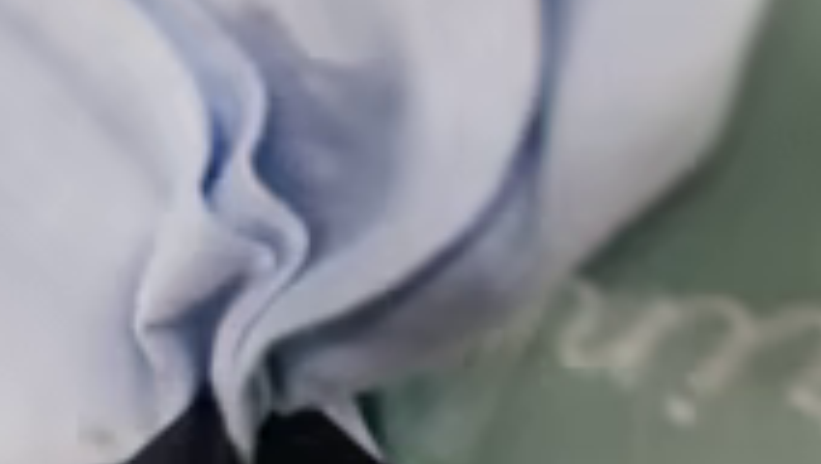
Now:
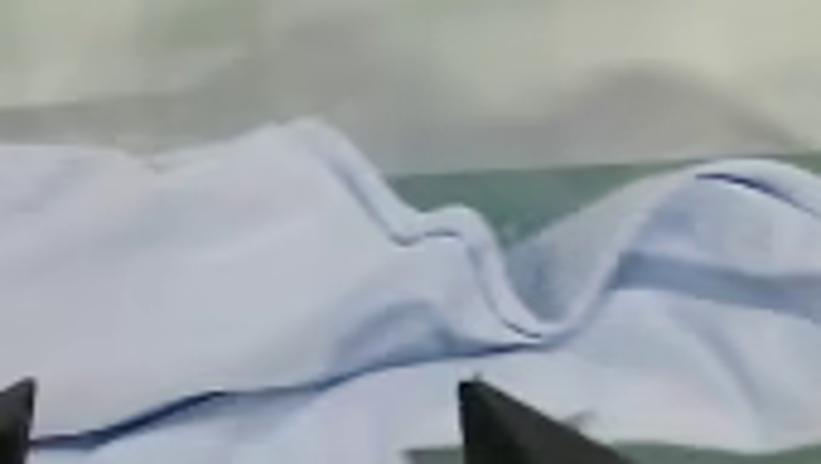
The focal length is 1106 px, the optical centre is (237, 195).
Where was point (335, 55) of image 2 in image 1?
out of view
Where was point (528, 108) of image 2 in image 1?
out of view
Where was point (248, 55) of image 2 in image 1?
out of view
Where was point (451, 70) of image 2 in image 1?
out of view
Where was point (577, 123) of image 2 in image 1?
out of view
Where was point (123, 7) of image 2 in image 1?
out of view
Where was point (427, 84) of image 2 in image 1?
out of view
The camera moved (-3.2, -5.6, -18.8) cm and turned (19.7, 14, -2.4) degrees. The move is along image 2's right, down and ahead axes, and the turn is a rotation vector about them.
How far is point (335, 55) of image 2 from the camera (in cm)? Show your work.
Same point in image 1: out of view, so can't triangulate
Depth ~ 30.5 cm
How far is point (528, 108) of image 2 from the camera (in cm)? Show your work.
Same point in image 1: out of view, so can't triangulate
Depth ~ 28.7 cm
